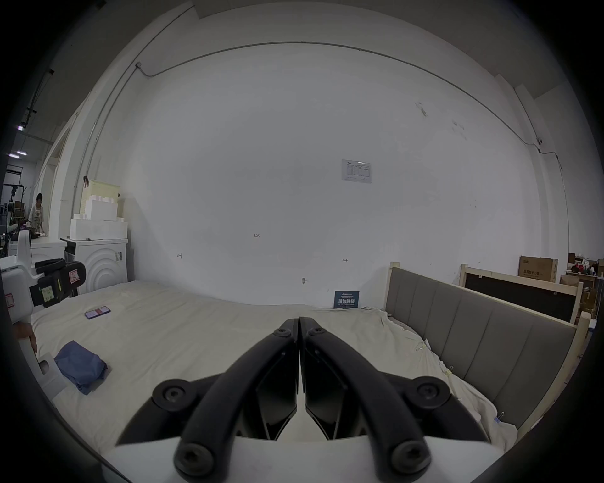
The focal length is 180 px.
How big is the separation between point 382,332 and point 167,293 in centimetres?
138.9

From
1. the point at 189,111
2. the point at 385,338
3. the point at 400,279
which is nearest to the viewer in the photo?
the point at 385,338

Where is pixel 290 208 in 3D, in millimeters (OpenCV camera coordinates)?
(-83, -223, 1188)

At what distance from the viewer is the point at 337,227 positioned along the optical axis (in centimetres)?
119.3

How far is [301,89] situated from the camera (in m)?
1.17

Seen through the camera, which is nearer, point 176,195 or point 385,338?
point 385,338

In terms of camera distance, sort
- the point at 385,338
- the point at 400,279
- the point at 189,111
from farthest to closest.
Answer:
1. the point at 189,111
2. the point at 400,279
3. the point at 385,338

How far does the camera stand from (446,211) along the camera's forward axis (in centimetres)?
119.0

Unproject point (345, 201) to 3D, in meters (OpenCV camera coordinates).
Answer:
(0.294, -0.278, 1.190)

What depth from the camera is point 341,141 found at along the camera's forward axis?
46.45 inches

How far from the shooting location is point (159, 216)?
3.887 ft

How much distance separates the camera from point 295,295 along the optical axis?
1196 millimetres

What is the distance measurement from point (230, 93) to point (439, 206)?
2.08 metres

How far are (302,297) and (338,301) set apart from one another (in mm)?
257

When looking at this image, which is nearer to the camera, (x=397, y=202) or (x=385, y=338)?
(x=385, y=338)

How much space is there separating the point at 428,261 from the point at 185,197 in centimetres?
199.4

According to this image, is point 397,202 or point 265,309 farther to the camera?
point 397,202

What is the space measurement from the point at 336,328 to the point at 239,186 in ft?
3.59

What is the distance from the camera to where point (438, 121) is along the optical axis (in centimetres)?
117.6

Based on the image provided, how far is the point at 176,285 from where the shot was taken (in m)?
1.19

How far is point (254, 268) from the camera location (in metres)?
1.19

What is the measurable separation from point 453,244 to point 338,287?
110.5cm

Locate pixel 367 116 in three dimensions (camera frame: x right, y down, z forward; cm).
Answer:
(53.6, -103.5, 117.5)
